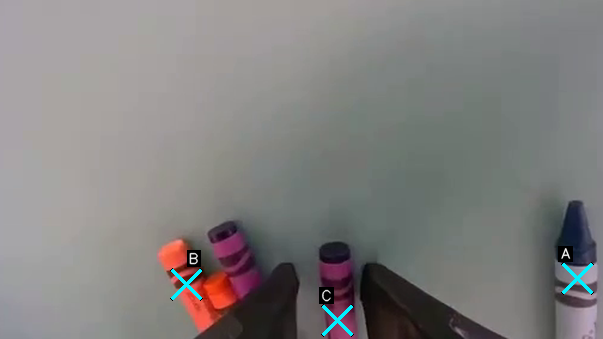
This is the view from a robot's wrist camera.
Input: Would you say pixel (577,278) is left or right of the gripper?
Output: right
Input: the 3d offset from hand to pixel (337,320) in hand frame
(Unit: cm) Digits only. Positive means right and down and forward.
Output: (+0.1, +0.2, -1.4)
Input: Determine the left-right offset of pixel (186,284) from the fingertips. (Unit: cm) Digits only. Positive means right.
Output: -3.8
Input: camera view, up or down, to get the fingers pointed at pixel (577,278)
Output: up
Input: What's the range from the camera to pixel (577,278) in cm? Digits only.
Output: 8.8
